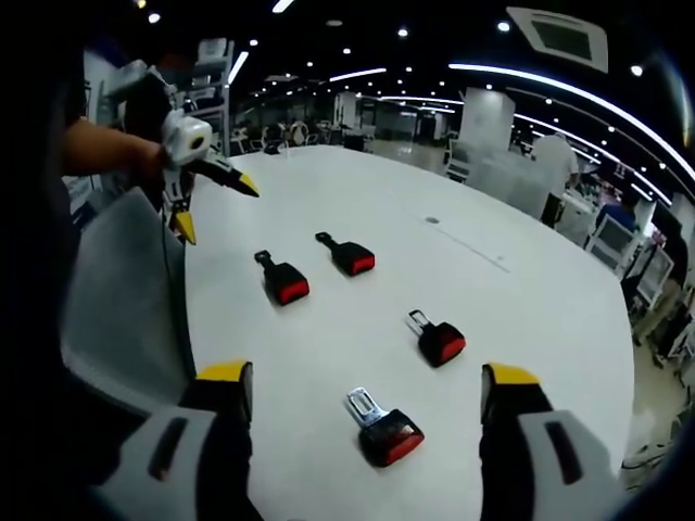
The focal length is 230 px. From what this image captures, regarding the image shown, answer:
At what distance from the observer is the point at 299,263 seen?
15.74 inches

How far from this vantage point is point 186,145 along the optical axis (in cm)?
22.3

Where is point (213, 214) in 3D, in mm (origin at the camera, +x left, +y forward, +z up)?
(408, 560, 148)

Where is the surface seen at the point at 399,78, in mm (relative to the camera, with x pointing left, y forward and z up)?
(-1152, 4489, 4932)

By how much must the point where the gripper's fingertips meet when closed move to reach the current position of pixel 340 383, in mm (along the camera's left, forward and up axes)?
(20, 105, -68)

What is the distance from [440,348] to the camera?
0.798 ft

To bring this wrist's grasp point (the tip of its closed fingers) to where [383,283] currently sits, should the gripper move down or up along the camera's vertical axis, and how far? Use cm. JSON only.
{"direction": "up", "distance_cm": 3.2}

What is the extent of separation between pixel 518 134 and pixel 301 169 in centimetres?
521.9

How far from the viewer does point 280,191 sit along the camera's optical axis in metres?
0.711

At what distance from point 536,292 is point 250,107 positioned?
6.256 meters

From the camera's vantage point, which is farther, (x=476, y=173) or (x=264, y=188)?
(x=476, y=173)

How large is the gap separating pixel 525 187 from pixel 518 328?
6.009ft

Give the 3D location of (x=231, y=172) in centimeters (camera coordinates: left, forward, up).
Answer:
(18.8, 29.3, 14.3)

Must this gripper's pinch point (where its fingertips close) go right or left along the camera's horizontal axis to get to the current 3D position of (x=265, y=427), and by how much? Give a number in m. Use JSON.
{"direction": "left", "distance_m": 0.095}

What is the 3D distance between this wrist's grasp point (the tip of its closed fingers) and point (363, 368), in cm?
13.6

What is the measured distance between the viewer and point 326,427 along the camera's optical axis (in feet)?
0.615

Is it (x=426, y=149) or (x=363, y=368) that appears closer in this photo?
(x=363, y=368)

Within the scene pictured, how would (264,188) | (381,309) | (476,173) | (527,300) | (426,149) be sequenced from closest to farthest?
(381,309) < (527,300) < (264,188) < (476,173) < (426,149)

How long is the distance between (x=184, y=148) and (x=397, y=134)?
6.067m

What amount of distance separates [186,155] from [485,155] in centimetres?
260.8

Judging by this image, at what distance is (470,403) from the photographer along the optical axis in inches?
8.26

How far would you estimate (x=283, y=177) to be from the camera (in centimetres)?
86.0

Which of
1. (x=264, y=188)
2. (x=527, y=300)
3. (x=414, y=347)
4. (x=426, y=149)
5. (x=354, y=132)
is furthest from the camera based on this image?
(x=354, y=132)

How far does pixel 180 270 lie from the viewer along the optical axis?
1.233 feet

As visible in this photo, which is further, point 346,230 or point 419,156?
point 419,156

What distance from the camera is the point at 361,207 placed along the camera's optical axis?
2.062 feet

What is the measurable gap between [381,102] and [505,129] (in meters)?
3.328
